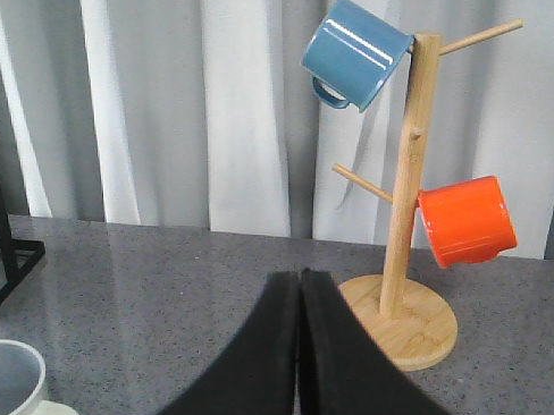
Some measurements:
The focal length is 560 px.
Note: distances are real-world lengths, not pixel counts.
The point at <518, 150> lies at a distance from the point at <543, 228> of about eleven centimetres.
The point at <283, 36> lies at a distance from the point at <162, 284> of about thirty centimetres.
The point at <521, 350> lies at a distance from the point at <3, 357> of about forty-four centimetres.
